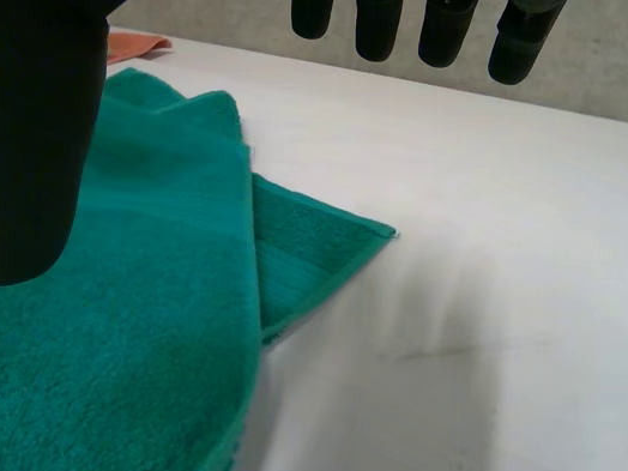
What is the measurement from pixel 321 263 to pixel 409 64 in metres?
0.47

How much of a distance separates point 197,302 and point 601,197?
1.043 feet

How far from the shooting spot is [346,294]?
0.825 feet

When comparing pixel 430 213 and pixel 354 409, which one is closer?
pixel 354 409

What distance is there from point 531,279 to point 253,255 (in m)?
0.16

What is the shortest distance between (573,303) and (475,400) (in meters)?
0.10

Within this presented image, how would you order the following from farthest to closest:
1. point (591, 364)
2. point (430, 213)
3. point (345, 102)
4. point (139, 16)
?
point (139, 16), point (345, 102), point (430, 213), point (591, 364)

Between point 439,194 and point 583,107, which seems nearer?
point 439,194

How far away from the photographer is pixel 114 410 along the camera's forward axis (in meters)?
0.18

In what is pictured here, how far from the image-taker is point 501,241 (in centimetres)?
30.6

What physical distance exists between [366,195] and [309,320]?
0.13 m

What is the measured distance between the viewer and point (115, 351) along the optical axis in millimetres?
199

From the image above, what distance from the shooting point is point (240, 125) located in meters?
0.41

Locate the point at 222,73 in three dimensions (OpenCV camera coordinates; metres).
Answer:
(-0.115, -0.202, 0.580)

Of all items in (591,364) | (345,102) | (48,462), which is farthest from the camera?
(345,102)

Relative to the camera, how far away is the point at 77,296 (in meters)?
0.22

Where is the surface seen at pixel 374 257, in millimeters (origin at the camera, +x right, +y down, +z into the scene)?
(35, 13, 279)

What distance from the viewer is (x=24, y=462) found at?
0.524 feet

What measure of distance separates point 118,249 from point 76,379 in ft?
0.27

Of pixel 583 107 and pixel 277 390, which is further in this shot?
pixel 583 107

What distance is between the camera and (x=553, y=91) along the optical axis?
1.977ft

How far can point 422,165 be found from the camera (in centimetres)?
38.8

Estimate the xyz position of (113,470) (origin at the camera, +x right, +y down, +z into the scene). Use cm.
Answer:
(-7.0, 8.2, 16.2)
